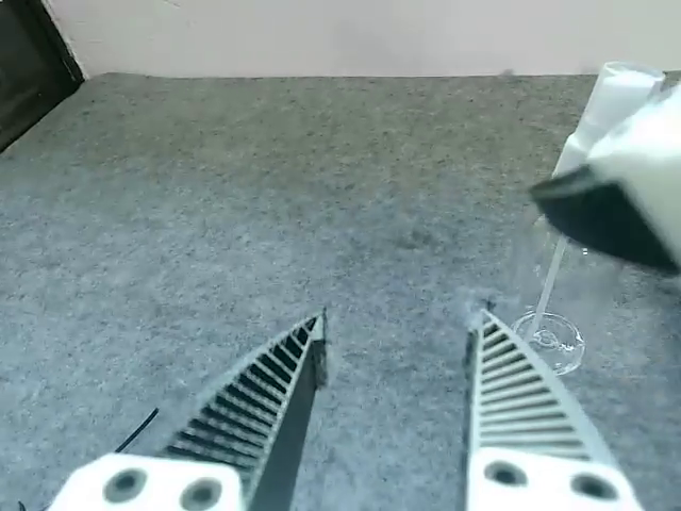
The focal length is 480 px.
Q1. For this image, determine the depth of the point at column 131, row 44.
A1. 51 centimeters

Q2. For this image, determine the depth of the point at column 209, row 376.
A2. 27 centimeters

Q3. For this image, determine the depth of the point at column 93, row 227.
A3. 37 centimeters

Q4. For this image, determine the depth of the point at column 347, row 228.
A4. 32 centimeters

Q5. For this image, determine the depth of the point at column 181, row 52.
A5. 50 centimeters

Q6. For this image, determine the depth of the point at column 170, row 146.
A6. 43 centimeters

